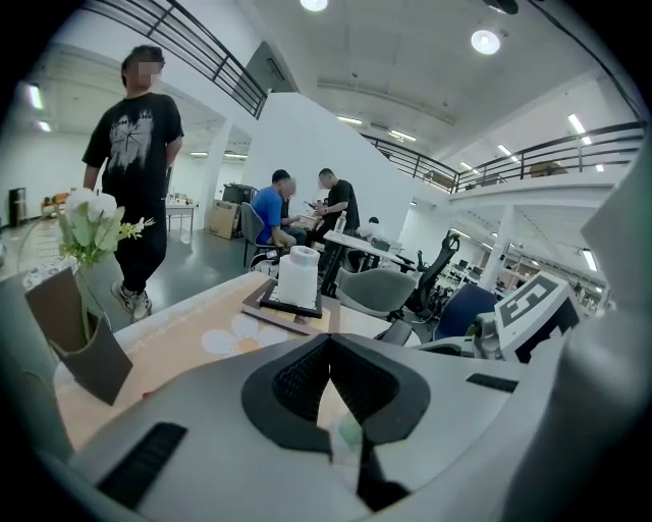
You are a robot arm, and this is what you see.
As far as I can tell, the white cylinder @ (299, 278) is 0.35 m from the camera.
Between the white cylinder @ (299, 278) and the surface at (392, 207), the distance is 3.05 m.
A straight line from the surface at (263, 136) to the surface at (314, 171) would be 1.48 m long.
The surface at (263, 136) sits 2.66 m from the camera.
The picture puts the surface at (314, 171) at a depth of 2.77 m.
